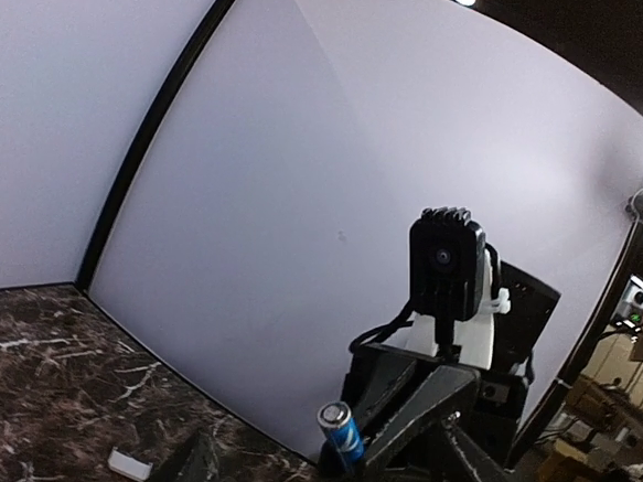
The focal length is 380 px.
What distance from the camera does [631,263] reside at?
0.555 m

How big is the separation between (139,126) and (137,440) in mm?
660

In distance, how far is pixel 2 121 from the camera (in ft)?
1.473

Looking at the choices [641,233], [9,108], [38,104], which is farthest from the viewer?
[641,233]

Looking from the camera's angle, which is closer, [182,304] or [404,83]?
[404,83]

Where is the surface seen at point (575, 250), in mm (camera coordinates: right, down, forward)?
(472, 18, 597)

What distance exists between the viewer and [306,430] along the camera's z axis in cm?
70.4

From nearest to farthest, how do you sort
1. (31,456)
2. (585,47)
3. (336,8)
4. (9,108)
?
(31,456) → (9,108) → (336,8) → (585,47)

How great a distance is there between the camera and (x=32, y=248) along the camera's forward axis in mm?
629

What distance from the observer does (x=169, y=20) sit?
67.5 centimetres

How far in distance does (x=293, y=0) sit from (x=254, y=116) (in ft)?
0.964

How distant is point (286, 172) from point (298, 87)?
0.179 meters

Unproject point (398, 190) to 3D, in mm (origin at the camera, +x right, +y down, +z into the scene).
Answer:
(141, -93, 679)

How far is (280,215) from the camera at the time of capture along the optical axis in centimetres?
72.9

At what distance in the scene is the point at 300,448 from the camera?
2.308 feet

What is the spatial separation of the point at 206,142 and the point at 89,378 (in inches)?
20.70

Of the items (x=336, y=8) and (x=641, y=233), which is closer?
(x=641, y=233)

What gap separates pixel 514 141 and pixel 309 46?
45.3 centimetres

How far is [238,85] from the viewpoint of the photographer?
758 millimetres

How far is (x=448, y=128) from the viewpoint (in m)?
0.657

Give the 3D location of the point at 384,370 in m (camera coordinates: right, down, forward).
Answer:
(0.031, 0.064, 0.179)

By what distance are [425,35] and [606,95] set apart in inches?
15.51

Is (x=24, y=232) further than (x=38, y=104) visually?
Yes
